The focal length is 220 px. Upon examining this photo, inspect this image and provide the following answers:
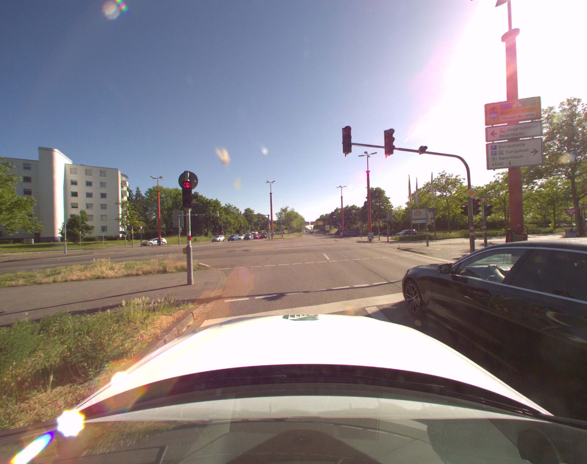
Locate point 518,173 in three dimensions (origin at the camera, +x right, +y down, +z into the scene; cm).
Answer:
(2694, -692, 2683)

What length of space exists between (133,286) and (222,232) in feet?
222

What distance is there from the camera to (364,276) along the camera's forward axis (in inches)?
295

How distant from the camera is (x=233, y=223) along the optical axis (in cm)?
7779

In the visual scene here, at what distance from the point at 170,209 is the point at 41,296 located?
79.4 meters

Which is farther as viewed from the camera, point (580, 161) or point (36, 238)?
point (36, 238)

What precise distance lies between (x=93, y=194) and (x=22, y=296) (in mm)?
65642

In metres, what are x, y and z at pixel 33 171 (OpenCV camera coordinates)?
(-59.45, -13.11, 49.43)

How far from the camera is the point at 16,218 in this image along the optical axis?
3325 cm

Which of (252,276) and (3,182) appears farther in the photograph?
(3,182)

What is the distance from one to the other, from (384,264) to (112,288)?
10.2 meters

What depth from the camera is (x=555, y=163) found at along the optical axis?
21.8m

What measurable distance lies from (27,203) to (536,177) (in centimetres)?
6932

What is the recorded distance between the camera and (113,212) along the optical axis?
56.4 meters

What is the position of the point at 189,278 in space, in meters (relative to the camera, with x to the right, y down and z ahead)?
(-3.85, 1.68, 7.84)

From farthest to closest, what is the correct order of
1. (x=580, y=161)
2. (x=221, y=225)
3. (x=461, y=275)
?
(x=221, y=225), (x=580, y=161), (x=461, y=275)

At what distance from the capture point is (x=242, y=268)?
9.76 metres

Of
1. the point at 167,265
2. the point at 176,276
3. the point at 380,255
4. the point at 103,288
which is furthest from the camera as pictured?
the point at 380,255

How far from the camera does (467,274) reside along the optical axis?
9.58 feet

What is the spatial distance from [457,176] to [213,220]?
59652 millimetres

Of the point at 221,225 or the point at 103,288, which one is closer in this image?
the point at 103,288

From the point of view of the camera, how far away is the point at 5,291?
6927mm

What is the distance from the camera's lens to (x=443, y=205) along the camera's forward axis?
36.5m
